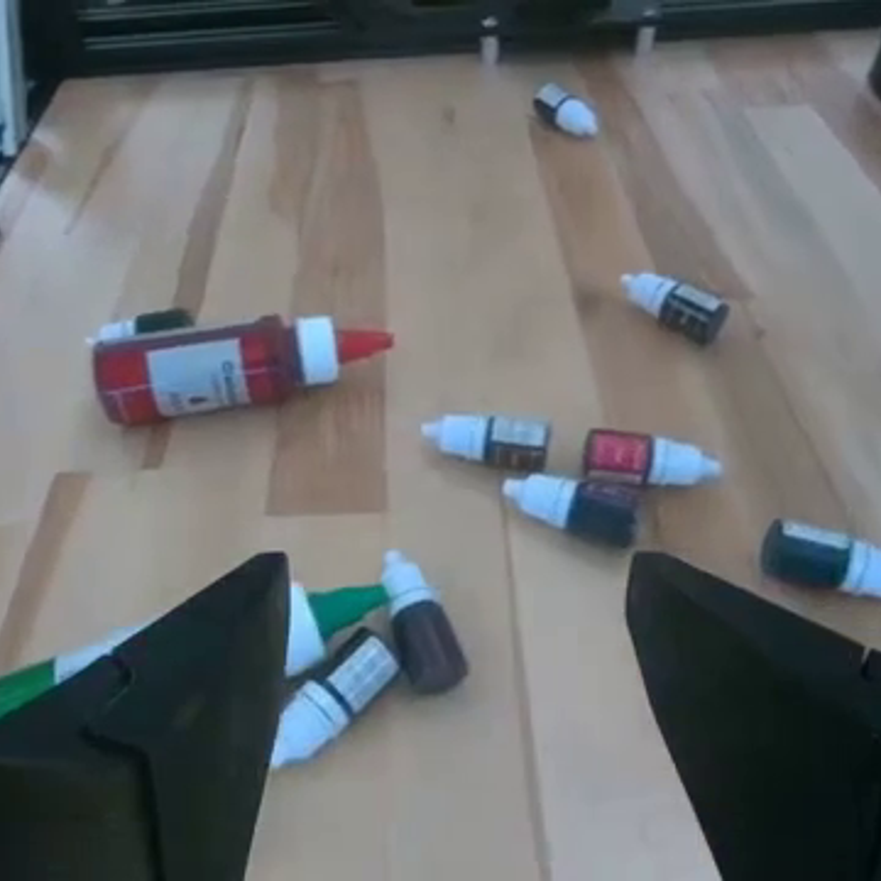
Prompt: If the robot kept only the left half of the image, would the red bottle at pixel column 189, row 370 still be visible?
Response: yes

Prompt: Panning which way, right or left, would be sensible if you want the red bottle at pixel column 189, row 370 centred in the shot?
Response: left

Prompt: Looking through the wrist camera, on which side of the gripper would you find the dark food coloring bottle at pixel column 586, row 505: left or right?
Response: right

Prompt: I want to add a text label beside the dark food coloring bottle at pixel column 586, row 505 on its side away from the gripper. Should it go to the right or left of the dark food coloring bottle at pixel column 586, row 505?
Response: right

